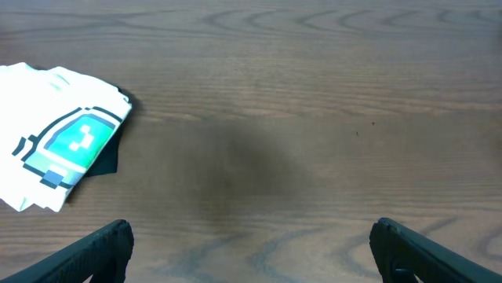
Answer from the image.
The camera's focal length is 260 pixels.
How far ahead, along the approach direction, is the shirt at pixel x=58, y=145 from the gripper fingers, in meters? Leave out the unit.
0.205

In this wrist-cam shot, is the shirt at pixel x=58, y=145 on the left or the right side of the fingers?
left

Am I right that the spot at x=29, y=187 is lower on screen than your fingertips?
no

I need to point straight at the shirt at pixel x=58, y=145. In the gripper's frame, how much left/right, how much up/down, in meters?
0.239 to the left / 0.068 down

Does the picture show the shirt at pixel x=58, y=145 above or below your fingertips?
above

